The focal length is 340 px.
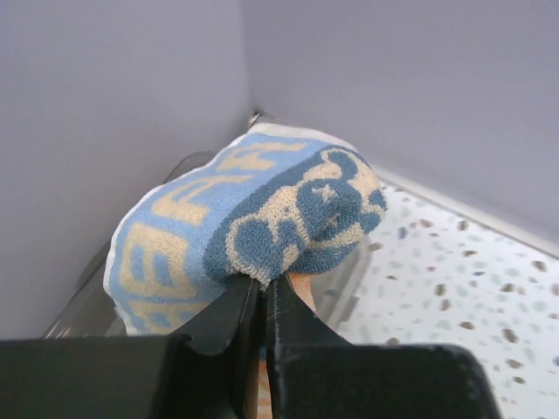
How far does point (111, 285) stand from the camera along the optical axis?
143mm

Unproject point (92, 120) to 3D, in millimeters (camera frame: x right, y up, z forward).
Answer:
(-197, 93, 344)

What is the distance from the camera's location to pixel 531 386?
1.533ft

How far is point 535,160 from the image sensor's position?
44.4cm

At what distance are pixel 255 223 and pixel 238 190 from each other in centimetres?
1.9

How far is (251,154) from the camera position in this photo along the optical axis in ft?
0.523

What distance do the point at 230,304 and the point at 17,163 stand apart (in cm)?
30.4

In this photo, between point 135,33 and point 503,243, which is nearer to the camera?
point 135,33

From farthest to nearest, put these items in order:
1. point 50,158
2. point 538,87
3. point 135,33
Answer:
point 538,87
point 135,33
point 50,158

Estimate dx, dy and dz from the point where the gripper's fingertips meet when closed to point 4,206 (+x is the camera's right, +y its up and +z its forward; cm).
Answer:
(-24.3, 3.0, 15.3)

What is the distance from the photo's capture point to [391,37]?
0.402 m

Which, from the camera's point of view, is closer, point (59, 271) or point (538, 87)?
point (538, 87)

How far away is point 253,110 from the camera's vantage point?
2.194 feet

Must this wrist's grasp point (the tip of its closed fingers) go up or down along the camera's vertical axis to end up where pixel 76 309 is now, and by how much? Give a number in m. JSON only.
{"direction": "down", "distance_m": 0.095}

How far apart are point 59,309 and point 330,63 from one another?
48.7cm

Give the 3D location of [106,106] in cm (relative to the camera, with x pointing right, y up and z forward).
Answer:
(-18.6, 11.0, 35.3)

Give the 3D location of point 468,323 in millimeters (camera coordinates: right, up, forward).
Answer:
(272, -165, 500)

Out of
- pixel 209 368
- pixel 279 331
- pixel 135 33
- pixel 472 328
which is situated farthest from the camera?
pixel 472 328

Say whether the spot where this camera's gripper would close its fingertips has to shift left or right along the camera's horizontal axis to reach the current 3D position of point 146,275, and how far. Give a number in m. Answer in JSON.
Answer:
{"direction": "left", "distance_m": 0.045}

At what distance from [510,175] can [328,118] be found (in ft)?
0.950

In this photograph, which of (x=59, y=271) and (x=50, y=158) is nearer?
(x=50, y=158)

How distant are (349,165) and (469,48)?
0.326 m

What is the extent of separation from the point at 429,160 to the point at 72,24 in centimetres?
49.4

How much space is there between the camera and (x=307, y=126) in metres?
0.631

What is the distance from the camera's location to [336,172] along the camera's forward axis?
0.450 feet

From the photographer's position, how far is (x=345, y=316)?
496 millimetres

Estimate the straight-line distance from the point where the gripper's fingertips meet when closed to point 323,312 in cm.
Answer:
34.1
